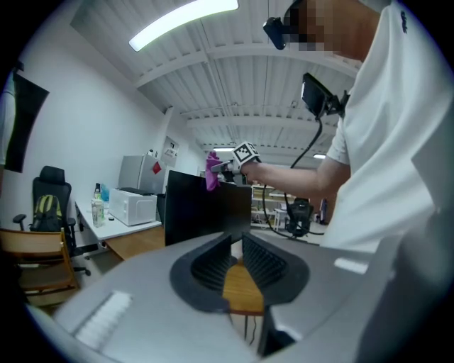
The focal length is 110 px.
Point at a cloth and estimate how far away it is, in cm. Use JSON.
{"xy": [213, 160], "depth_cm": 43.5}
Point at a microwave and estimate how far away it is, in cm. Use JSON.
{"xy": [131, 208], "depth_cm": 62.4}
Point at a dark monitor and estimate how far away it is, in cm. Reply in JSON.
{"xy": [196, 212], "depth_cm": 38.2}
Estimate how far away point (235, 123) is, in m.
2.099
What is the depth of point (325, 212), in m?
3.221
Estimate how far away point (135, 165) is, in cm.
114.1
